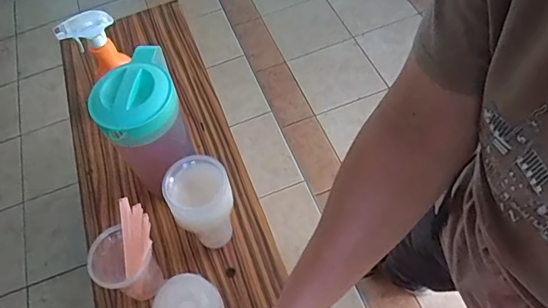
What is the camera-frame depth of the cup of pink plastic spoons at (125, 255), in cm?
67.1
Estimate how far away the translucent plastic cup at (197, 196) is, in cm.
70.1
